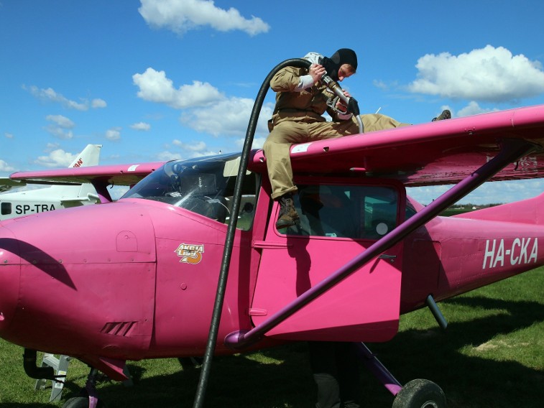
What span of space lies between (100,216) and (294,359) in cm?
400

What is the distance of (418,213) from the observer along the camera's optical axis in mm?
3654

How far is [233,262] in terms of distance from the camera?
4.10 metres

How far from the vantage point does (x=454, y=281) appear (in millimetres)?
5656

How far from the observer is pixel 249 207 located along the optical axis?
4.28 metres

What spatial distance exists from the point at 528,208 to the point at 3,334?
6689mm

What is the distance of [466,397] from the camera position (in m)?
5.36

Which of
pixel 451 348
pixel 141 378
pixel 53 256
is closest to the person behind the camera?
pixel 53 256

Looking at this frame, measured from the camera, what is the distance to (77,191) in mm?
25840

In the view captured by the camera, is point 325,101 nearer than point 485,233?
Yes

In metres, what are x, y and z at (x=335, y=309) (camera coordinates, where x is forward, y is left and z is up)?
(4.04, -0.49, -0.81)

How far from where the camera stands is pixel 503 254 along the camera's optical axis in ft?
20.8

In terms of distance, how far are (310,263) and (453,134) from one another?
1.45 meters

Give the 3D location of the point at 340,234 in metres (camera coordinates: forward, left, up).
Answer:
(4.29, -0.56, -0.25)

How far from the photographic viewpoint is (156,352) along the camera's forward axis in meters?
3.85

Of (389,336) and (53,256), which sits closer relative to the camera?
(53,256)

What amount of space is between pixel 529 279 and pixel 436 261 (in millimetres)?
9168

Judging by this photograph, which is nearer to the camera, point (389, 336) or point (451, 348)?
point (389, 336)

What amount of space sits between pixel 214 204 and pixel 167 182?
492 mm

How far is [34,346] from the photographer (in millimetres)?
3579

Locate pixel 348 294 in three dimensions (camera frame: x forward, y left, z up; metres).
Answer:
(4.08, -0.60, -0.70)

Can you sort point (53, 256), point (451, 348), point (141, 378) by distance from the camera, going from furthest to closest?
point (451, 348) > point (141, 378) > point (53, 256)

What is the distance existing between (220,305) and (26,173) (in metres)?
5.98
